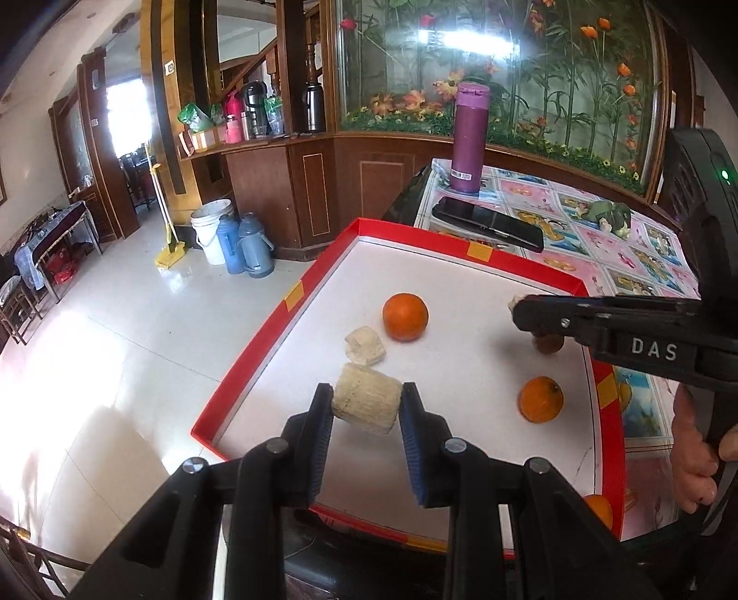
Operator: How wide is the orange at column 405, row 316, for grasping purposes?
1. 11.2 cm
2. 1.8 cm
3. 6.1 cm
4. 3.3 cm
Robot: 4
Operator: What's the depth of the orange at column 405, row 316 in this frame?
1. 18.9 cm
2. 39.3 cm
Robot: 1
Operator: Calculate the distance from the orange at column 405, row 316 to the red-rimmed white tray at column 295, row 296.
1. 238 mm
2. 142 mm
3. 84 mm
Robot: 3
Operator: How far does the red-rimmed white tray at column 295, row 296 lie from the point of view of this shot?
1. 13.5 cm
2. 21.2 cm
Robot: 2
